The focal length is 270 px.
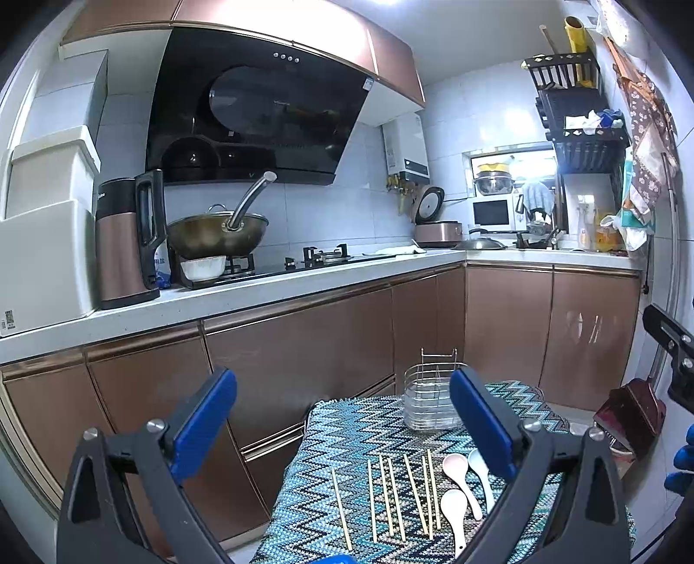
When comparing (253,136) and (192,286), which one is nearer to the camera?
(192,286)

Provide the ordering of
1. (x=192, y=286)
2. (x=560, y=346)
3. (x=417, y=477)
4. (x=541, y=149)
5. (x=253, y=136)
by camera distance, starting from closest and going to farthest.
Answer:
(x=417, y=477), (x=192, y=286), (x=253, y=136), (x=560, y=346), (x=541, y=149)

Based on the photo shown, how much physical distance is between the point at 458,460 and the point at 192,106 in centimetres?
116.7

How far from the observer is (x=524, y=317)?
39.83 inches

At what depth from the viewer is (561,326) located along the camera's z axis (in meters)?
0.87

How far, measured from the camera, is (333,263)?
2.760 feet

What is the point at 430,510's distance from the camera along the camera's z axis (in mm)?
297

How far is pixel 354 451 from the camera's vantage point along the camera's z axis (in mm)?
473

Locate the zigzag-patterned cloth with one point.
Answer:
[347, 424]

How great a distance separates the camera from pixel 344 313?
699 millimetres

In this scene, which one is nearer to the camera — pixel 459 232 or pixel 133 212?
pixel 133 212

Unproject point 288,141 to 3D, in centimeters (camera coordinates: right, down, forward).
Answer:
(-21.9, -60.2, 92.5)

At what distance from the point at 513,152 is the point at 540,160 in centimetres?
20.3

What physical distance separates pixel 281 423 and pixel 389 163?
5.198 feet

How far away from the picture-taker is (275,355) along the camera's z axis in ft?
1.88

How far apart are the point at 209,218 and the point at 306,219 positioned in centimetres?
71.7

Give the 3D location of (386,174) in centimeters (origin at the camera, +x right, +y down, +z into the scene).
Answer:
(28.2, -77.1, 161.5)

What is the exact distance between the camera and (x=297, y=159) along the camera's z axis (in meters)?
1.06

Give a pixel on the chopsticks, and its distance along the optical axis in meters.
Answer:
[397, 498], 0.337 meters
